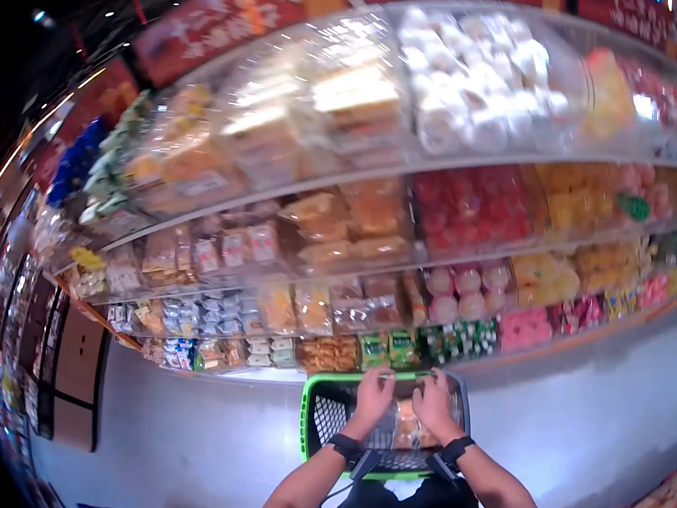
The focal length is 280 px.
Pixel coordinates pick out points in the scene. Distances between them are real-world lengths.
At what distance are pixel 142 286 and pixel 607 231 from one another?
1248mm

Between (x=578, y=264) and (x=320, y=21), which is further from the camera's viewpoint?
(x=578, y=264)

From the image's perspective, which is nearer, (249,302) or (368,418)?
(368,418)

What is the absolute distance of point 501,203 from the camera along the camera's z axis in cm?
49.8

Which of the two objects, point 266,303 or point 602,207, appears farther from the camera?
point 266,303

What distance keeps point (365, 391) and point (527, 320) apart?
68.1 cm

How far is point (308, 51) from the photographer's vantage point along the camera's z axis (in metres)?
0.319

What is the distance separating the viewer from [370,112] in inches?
10.69

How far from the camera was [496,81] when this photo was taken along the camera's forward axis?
0.299 m

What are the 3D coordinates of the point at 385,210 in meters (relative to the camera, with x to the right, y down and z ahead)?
(0.093, -0.086, 0.542)

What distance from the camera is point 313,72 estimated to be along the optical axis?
0.962 ft

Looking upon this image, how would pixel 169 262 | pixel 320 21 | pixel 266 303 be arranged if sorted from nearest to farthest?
pixel 320 21, pixel 169 262, pixel 266 303

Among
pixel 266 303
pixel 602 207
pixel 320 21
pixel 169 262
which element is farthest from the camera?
pixel 266 303

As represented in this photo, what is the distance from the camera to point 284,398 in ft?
4.453

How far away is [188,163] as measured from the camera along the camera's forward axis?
13.79 inches

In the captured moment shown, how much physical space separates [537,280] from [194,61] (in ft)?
3.397

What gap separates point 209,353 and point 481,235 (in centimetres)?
112.1

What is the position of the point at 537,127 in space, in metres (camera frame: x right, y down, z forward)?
(0.246, -0.164, 0.259)

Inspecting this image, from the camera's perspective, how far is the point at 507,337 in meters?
0.804

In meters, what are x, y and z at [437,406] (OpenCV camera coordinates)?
(0.177, 0.289, 0.442)

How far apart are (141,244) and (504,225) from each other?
36.83 inches

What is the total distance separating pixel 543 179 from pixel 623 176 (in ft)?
0.860

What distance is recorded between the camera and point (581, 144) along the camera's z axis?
28.6cm
